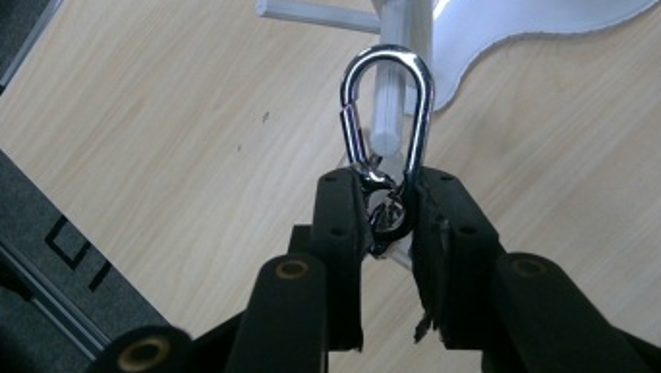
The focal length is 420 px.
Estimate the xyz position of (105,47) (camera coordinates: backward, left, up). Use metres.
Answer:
(-0.356, 0.188, 0.117)

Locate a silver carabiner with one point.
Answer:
(387, 109)

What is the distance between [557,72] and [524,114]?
0.117 feet

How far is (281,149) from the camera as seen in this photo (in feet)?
1.08

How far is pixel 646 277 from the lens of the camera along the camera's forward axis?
0.28 meters

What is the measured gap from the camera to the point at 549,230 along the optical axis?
289 millimetres

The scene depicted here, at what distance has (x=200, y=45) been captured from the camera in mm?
336

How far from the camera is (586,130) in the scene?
0.28 meters

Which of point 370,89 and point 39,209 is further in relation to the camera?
point 39,209

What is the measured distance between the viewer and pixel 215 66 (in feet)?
1.10

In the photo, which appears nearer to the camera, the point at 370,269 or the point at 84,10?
the point at 370,269

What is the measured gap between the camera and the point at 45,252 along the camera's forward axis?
3.863 ft

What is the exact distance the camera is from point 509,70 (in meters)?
0.28

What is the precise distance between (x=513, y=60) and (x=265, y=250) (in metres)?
0.23

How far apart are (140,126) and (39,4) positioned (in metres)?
1.10

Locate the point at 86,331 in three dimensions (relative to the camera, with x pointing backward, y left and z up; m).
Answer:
(-1.172, 0.657, -0.390)

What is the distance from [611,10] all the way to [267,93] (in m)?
0.24

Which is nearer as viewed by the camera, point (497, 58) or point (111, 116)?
point (497, 58)
